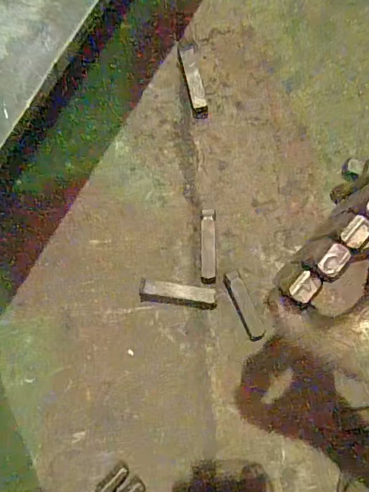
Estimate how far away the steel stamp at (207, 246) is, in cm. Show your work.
Endpoints: (208, 209), (208, 283)
Physical size ~ 9.2 cm
Apparent size = 283 - 209 = 74 px
Focal length ~ 430 px
Distance from the camera = focal length * physical size / apparent size = 430 * 9.2 / 74 = 53.5 cm
